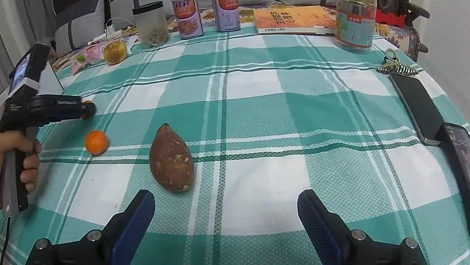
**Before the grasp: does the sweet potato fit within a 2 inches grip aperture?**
Yes.

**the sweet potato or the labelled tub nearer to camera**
sweet potato

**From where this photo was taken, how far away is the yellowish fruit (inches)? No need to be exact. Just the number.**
17

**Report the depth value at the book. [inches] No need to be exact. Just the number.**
17

